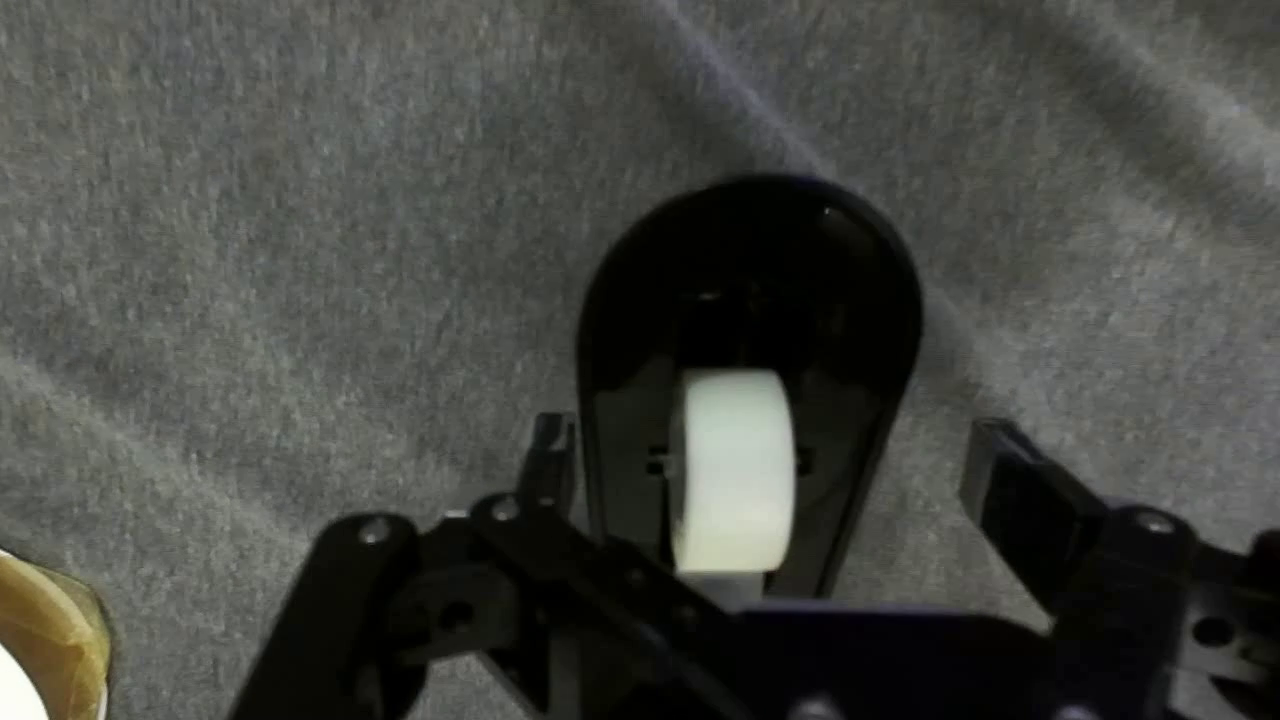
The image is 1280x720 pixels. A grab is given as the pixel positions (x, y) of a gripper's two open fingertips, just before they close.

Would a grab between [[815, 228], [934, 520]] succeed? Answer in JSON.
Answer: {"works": false, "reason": "misses"}

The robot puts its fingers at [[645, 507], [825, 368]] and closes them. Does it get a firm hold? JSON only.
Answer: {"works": true}

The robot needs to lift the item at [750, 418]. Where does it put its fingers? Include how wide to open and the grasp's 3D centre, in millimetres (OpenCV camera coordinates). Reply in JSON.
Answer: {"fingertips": [[634, 446], [818, 447]], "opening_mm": 46, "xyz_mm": [21, 21, 184]}

